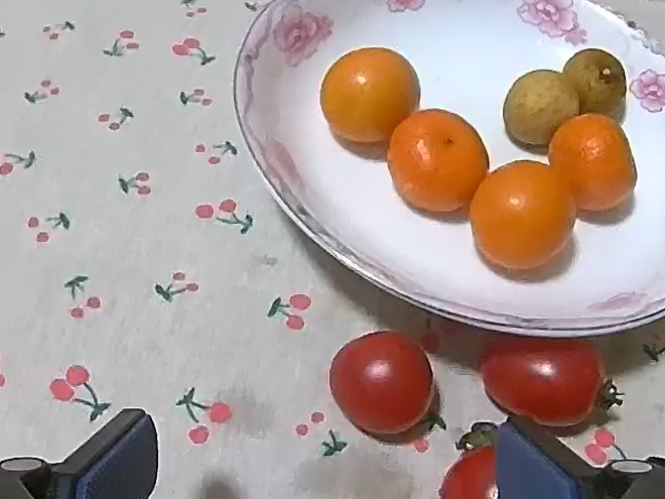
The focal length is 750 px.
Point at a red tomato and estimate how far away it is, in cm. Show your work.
Location: (381, 379)
Edge pixels: (366, 335), (398, 433)
Span in pixels = √((398 - 366)² + (433 - 335)²) = 103 px
Physical span ≈ 2.8 cm
Depth = focal length · physical span / span in pixels = 750 · 2.8 / 103 = 20.4 cm
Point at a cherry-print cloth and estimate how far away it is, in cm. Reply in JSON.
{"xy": [17, 225], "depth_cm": 23.6}
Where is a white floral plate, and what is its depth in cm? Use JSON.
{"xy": [471, 24], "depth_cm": 31.0}
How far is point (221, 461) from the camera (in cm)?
20.2
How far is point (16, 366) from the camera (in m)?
0.208
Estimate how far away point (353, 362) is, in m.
0.203
